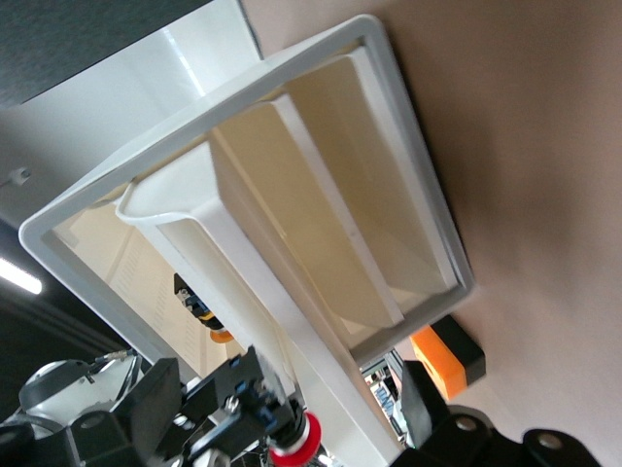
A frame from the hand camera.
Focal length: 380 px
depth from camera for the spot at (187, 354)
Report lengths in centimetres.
35.0

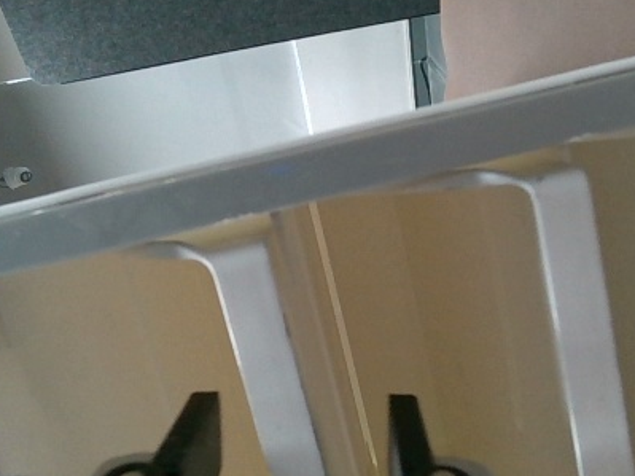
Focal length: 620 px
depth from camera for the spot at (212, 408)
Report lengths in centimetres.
15.8

